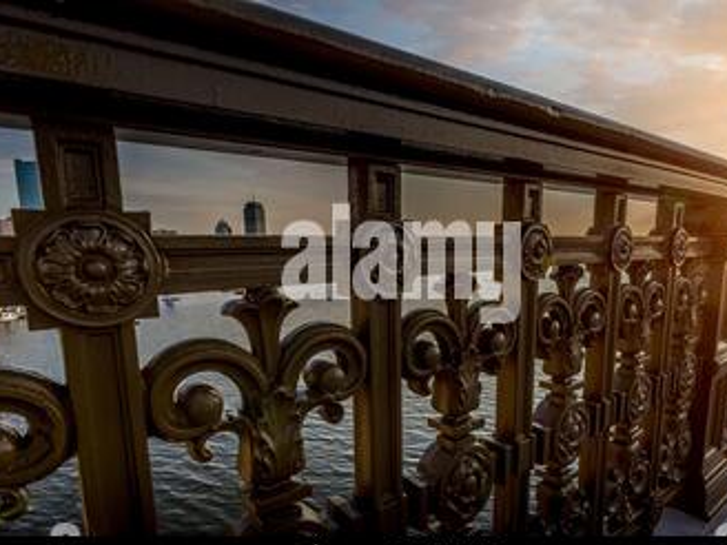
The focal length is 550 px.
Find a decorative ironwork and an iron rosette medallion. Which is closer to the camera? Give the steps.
Decorative ironwork: pixel (632, 404), depth ≈ 125.8 cm
Iron rosette medallion: pixel (89, 269), depth ≈ 50.9 cm
Depths: 50.9 < 125.8
Answer: iron rosette medallion
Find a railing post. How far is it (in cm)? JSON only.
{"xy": [105, 340], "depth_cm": 54.2}
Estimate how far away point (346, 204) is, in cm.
68.6
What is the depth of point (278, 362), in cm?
65.1
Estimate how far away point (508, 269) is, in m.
0.87
